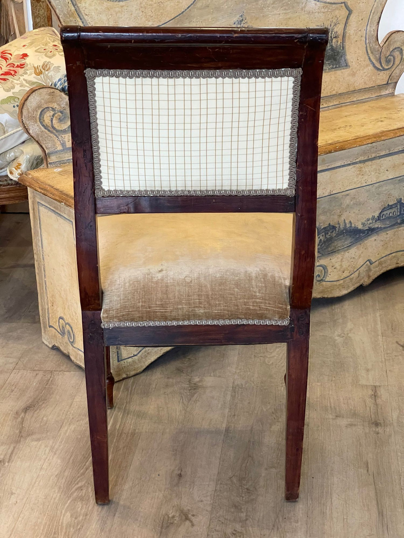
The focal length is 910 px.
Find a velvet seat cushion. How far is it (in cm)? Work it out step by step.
Pixel: (194, 266)
Opposite edges: (101, 268), (290, 265)
Size in pixels = √((290 − 101)² + (268 − 265)²) = 189 px
Physical size ≈ 36.3 cm
Distance = focal length × physical size ÷ size in pixels = 910 × 36.3 ÷ 189 = 174.8 cm
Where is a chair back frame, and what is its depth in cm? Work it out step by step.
Pixel: (191, 59)
Opposite edges: (193, 28), (199, 343)
Size in pixels = √((199 − 193)² + (343 − 28)²) = 315 px
Physical size ≈ 54.2 cm
Distance = focal length × physical size ÷ size in pixels = 910 × 54.2 ÷ 315 = 156.6 cm
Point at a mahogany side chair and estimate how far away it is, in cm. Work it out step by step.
Pixel: (203, 194)
Opposite edges: (106, 501), (194, 29)
Size in pixels = √((194 − 106)² + (501 − 29)²) = 480 px
Physical size ≈ 85.0 cm
Distance = focal length × physical size ÷ size in pixels = 910 × 85.0 ÷ 480 = 161.1 cm
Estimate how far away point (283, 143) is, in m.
1.578
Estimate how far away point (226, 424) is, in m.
2.175
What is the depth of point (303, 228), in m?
1.649
